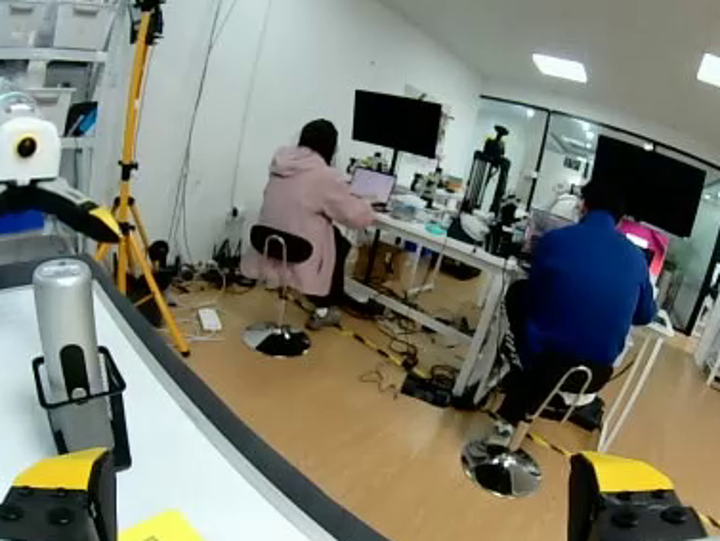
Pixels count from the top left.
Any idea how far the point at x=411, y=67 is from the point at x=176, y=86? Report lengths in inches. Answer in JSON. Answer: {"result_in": 108.8}
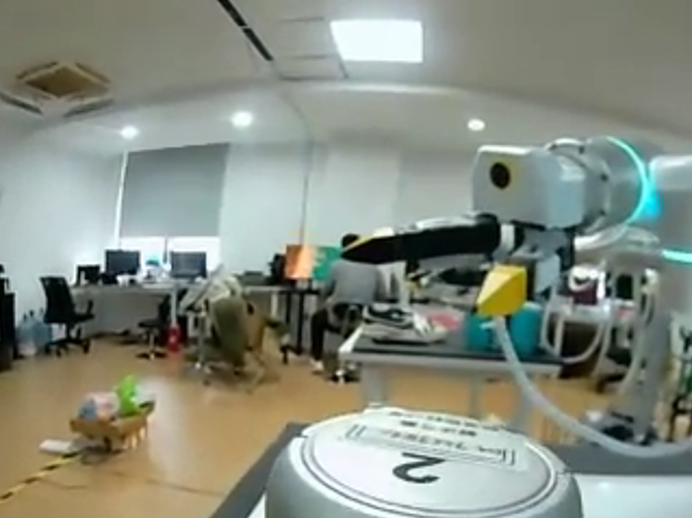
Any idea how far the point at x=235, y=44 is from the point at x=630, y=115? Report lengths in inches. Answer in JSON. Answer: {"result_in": 130.6}
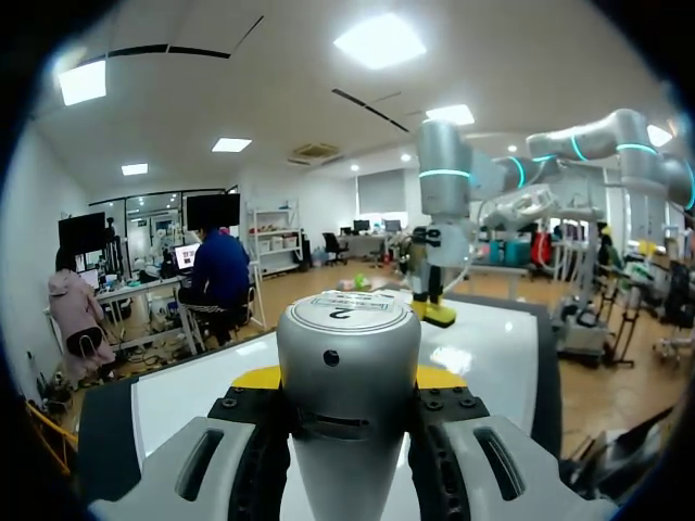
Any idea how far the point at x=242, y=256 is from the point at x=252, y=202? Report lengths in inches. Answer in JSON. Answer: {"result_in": 142.5}
